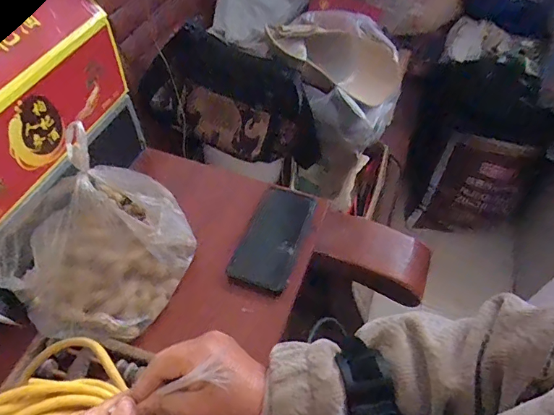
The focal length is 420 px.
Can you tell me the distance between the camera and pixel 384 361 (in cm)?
32.0

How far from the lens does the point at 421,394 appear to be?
30.3 cm

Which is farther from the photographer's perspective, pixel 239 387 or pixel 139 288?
pixel 139 288

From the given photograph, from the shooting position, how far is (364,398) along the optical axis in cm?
30.3

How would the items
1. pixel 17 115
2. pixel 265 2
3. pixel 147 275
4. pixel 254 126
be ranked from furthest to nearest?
pixel 265 2
pixel 254 126
pixel 147 275
pixel 17 115

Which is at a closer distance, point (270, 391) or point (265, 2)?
point (270, 391)

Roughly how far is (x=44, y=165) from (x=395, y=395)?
43.7cm

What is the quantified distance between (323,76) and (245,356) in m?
0.58

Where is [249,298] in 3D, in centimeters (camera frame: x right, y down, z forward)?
(-3.5, 11.6, 53.1)

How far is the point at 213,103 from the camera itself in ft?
2.57

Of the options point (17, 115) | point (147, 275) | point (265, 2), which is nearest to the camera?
point (17, 115)

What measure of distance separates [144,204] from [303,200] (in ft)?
0.77

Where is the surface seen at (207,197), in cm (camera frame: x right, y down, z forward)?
(-11.7, -1.8, 70.1)

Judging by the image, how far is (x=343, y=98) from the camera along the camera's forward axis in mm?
749

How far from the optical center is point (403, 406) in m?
0.30

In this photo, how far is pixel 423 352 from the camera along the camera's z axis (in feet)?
1.02

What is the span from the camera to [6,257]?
17.31 inches

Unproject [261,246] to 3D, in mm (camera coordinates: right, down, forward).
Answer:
(-21, 51, 557)

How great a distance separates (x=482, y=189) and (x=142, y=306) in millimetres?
1138

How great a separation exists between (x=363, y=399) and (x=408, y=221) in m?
1.28

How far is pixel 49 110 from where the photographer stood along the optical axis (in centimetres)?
46.8

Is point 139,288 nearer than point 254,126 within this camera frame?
Yes

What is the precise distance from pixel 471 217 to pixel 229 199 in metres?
1.03
